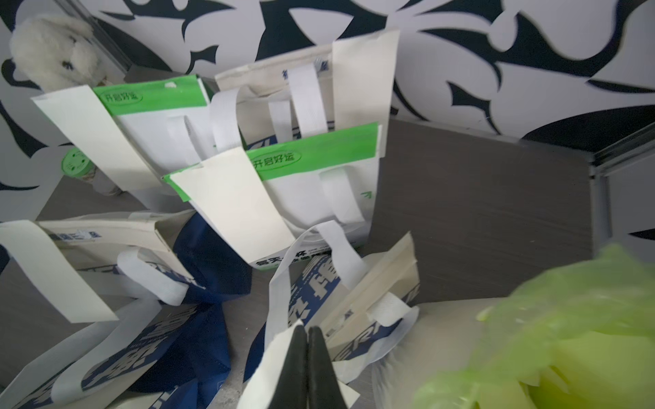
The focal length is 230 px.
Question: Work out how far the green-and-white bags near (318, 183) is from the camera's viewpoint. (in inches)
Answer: Somewhere near 8.4 in.

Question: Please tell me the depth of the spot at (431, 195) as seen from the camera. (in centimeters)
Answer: The spot at (431, 195) sits about 45.0 cm away.

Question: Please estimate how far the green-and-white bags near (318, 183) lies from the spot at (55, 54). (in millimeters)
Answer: About 507 mm, straight-line.

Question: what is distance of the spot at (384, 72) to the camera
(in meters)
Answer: Around 0.233 m.

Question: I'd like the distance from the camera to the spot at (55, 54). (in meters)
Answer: Close to 0.376 m.

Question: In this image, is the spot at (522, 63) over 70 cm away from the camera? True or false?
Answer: false

